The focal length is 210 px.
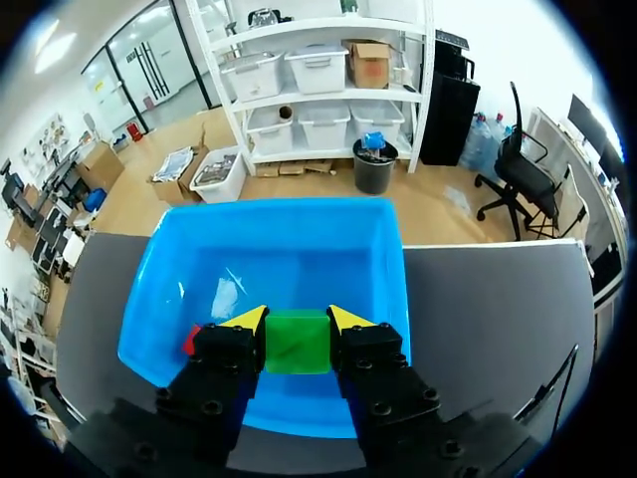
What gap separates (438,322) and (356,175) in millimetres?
1088

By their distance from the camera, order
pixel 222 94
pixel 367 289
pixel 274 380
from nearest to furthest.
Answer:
pixel 274 380
pixel 367 289
pixel 222 94

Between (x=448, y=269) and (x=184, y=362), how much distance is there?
11.50 inches

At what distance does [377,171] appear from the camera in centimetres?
103.3

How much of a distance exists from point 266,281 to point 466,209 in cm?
133.5

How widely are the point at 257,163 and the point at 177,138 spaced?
1602 millimetres

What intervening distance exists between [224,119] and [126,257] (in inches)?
95.76

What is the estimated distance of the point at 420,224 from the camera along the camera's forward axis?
40.78 inches

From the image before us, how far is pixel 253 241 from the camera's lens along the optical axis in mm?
214

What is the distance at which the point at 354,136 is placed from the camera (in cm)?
115.5

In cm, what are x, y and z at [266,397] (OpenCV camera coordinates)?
(-3.5, 14.4, 13.9)

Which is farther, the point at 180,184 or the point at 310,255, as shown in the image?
the point at 180,184

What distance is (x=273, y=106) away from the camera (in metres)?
1.096

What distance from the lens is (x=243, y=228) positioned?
0.199 meters

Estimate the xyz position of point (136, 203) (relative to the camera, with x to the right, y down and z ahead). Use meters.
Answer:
(-1.641, -0.281, 1.532)

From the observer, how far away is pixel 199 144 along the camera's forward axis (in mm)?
1342

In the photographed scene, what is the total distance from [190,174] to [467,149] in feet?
6.461

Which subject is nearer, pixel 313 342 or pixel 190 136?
pixel 313 342

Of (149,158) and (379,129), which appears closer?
(379,129)

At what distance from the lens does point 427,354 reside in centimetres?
14.2

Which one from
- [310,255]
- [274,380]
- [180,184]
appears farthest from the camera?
[180,184]

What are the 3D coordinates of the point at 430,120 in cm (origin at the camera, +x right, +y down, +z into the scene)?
(77.2, -69.8, 101.3)

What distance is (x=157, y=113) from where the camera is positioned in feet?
8.059
